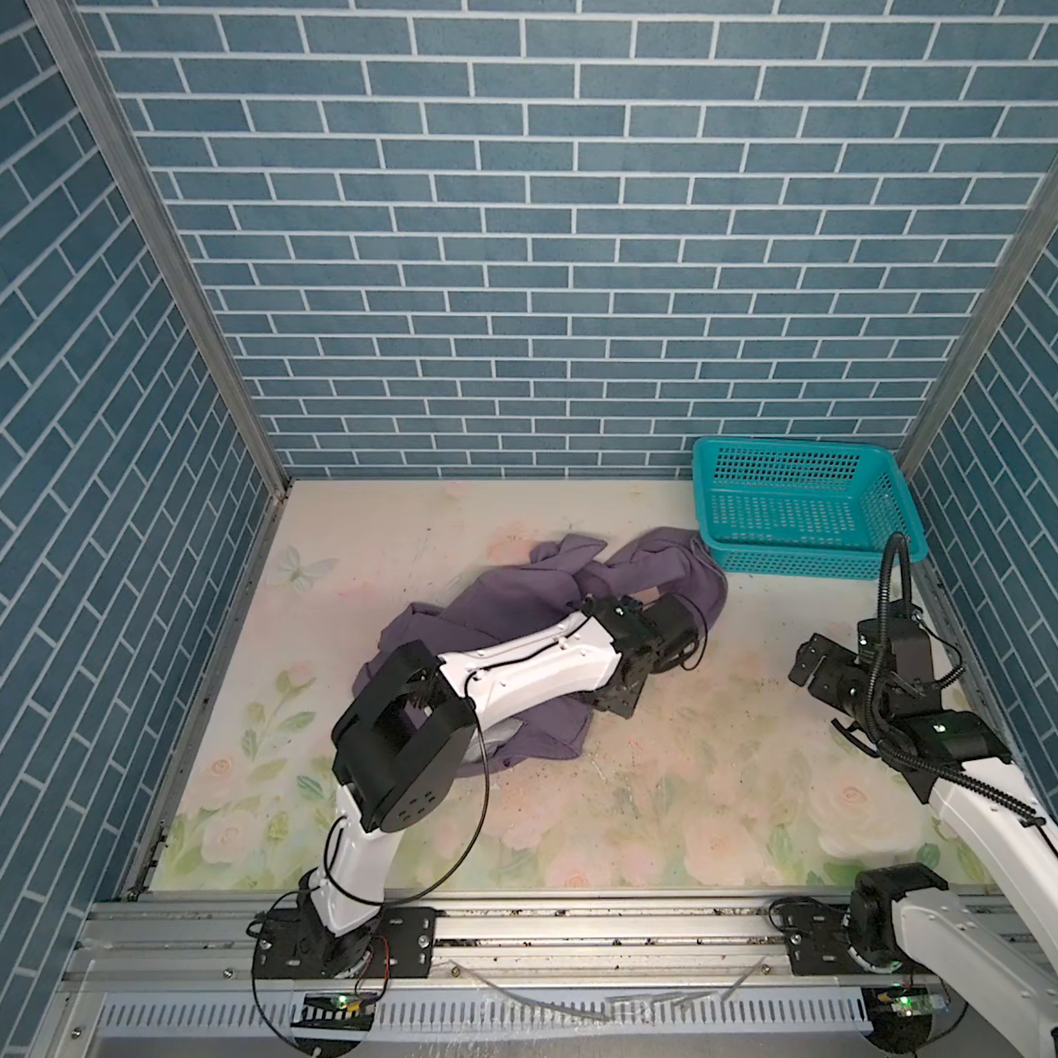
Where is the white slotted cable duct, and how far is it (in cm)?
(118, 1015), 71.3 cm
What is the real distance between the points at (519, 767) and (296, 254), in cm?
79.0
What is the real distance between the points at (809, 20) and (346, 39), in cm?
52.1
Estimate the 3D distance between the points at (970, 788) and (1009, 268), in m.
0.78
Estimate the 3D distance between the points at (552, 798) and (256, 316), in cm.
84.2
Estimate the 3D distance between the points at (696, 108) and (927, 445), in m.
0.72
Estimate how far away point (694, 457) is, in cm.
114.1
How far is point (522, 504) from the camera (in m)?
1.21
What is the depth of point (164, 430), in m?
0.92
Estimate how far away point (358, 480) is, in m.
1.26
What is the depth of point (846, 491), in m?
1.20
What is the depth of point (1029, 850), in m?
0.48
